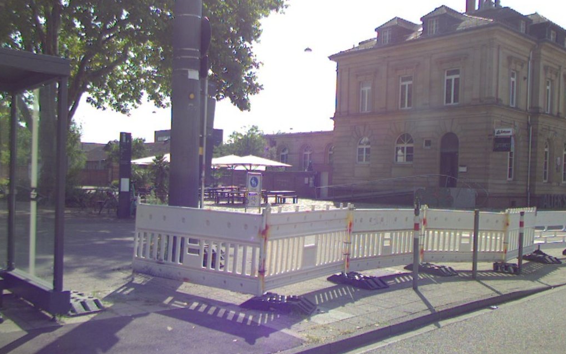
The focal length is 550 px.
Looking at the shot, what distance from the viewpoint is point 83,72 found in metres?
25.7

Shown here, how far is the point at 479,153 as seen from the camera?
32.9 m

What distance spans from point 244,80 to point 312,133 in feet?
91.0

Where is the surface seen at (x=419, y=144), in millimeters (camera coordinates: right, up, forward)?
(8734, 1952, 35895)

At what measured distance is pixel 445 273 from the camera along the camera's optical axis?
916cm

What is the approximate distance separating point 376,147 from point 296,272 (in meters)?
32.1

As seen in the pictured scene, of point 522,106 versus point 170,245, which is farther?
point 522,106

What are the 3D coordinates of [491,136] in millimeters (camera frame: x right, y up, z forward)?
(11979, 2226, 32450)

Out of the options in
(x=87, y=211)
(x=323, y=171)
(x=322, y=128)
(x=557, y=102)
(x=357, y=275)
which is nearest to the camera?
(x=357, y=275)

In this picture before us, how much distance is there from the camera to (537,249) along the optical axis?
12.6 m

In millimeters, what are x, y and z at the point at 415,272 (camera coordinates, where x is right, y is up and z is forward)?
(2159, -1513, 9079)

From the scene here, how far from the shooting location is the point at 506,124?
33.5 m

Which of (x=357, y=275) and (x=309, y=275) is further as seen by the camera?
(x=357, y=275)

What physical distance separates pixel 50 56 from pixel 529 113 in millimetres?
35389

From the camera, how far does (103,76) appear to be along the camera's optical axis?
27.4m

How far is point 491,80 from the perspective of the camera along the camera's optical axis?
32620 mm

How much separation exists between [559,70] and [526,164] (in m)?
6.98

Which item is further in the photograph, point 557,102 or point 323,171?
point 323,171

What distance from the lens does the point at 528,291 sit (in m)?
8.33

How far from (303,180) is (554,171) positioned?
1767 cm

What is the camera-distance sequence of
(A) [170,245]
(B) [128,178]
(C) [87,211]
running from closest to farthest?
(A) [170,245], (B) [128,178], (C) [87,211]

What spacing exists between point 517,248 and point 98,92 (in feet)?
77.6

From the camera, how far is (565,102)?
38539 millimetres
